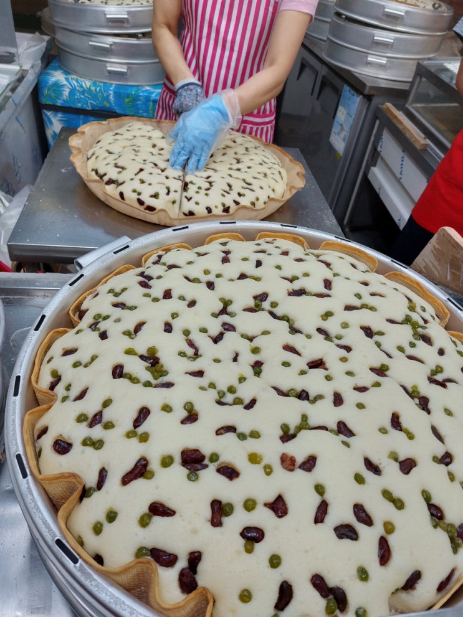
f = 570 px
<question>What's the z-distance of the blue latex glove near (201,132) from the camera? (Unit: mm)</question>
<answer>I'd estimate 1345 mm.</answer>
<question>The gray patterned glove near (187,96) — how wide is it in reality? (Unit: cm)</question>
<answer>About 9.8 cm across.</answer>
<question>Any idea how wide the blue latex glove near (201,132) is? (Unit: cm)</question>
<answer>Somewhere near 11.1 cm.</answer>
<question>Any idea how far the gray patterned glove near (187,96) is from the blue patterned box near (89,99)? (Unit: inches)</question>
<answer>About 27.5 in apart.</answer>
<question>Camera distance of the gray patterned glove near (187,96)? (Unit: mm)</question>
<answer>Somewhere near 1448 mm.</answer>
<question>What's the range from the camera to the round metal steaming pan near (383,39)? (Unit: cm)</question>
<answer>I'd estimate 193.9 cm.</answer>
